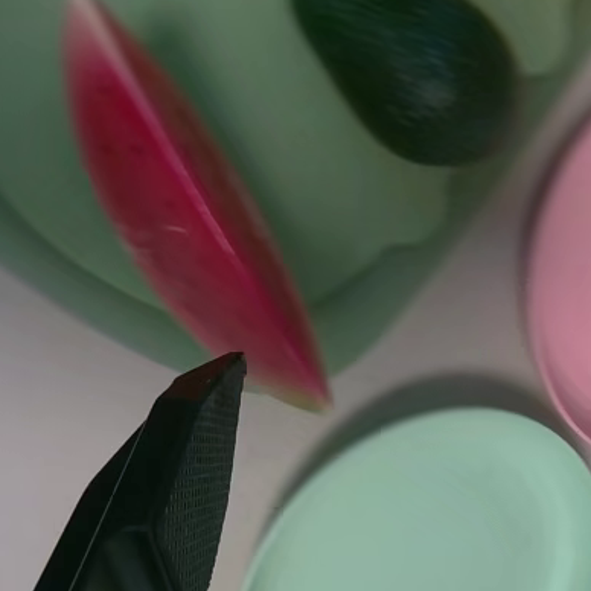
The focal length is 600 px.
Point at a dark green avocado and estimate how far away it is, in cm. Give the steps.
Location: (422, 69)
Opposite edges: (345, 97), (477, 9)
Apparent size = sqrt((477 - 345)**2 + (97 - 9)**2) = 159 px
Actual size ~ 5.5 cm
Depth = focal length * actual size / apparent size = 600 * 5.5 / 159 = 20.8 cm
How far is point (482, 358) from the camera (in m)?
0.29
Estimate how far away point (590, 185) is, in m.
0.28
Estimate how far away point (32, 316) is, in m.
0.23
